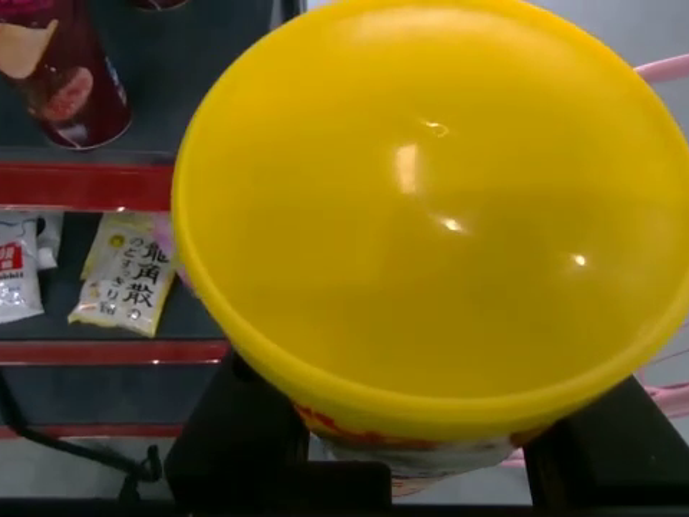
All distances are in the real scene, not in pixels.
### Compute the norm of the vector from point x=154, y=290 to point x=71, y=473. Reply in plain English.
I'd say 60.3 cm.

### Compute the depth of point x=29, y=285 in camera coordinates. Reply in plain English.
That's 73.8 cm.

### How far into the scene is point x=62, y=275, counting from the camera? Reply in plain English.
Depth: 77.0 cm.

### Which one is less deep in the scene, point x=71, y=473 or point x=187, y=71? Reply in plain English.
That's point x=187, y=71.

